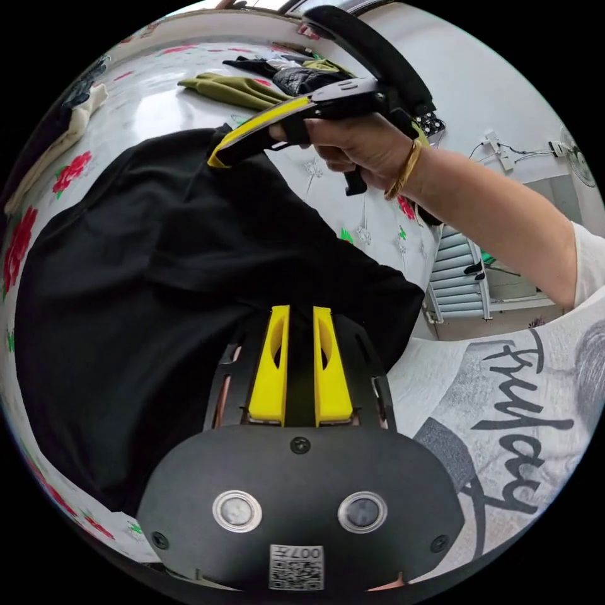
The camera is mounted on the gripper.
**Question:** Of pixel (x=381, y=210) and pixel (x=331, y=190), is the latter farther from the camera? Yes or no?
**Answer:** no

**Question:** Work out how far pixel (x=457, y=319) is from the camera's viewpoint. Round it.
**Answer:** Roughly 2.04m.

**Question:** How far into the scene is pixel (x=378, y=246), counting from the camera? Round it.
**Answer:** That's 0.33m.

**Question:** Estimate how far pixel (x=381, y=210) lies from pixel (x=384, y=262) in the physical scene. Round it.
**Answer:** Roughly 0.15m in a straight line.

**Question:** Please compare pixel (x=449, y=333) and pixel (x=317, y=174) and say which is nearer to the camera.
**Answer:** Pixel (x=317, y=174) is in front.

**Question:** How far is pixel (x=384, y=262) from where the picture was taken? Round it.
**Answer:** Around 0.33m.

